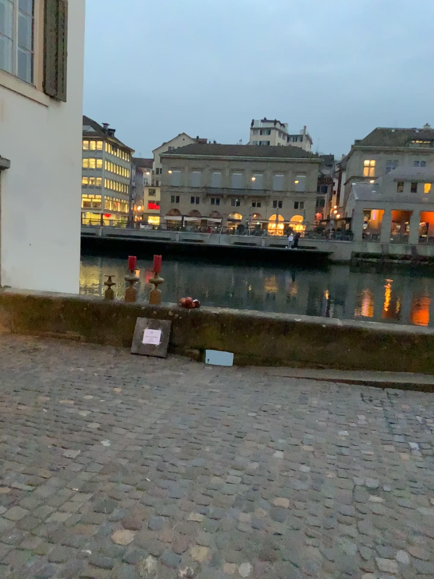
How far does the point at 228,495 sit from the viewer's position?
2576 mm

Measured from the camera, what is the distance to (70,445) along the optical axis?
3.12 meters

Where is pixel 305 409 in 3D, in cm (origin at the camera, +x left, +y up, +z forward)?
(-76, -108, 411)

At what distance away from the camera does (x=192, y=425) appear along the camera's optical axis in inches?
141

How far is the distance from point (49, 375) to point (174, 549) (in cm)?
292

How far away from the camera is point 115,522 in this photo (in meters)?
2.25

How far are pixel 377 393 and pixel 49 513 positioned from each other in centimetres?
353

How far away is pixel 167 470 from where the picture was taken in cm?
283

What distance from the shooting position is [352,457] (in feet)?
10.4

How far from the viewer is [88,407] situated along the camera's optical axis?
12.6 feet

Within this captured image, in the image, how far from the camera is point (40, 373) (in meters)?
4.67

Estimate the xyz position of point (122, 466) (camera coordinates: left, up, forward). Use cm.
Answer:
(56, -109, 287)

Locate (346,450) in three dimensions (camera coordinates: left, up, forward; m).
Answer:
(-0.89, -1.14, 3.27)

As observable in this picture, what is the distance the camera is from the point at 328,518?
241cm

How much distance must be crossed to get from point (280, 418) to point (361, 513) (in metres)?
1.40
